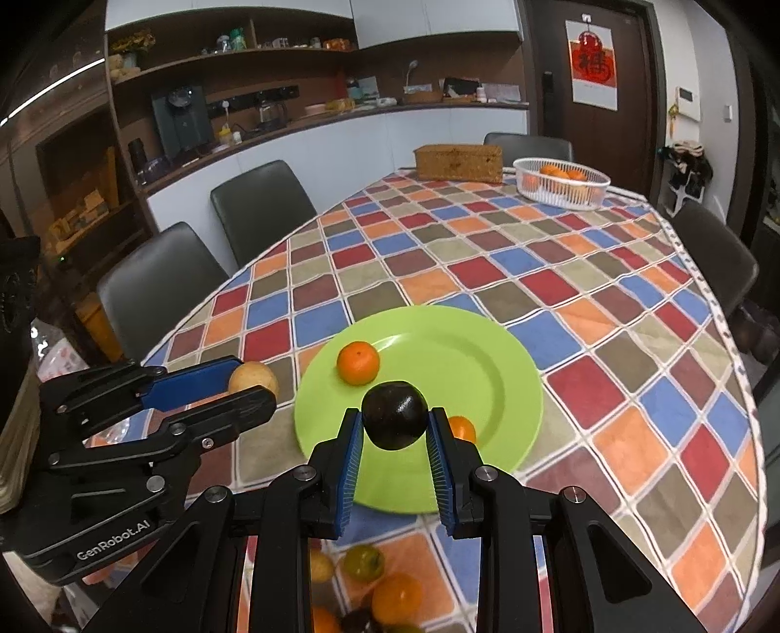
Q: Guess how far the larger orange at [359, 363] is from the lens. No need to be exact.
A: 0.27 metres.
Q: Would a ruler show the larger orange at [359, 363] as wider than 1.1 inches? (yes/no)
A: Yes.
